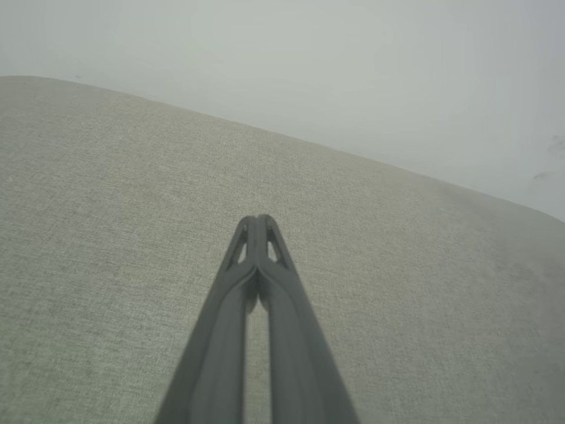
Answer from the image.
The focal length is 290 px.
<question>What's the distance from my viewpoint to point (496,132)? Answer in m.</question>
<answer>Its depth is about 0.672 metres.</answer>
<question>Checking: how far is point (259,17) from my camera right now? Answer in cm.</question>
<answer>Roughly 52.4 centimetres from the viewpoint.</answer>
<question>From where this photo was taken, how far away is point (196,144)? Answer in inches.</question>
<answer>Looks like 14.1 inches.</answer>
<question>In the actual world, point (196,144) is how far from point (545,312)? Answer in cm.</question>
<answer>~43.5 centimetres</answer>
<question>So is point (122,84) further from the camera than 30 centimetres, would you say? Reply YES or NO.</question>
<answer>YES</answer>
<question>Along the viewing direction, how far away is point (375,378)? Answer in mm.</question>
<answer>205 millimetres, roughly.</answer>
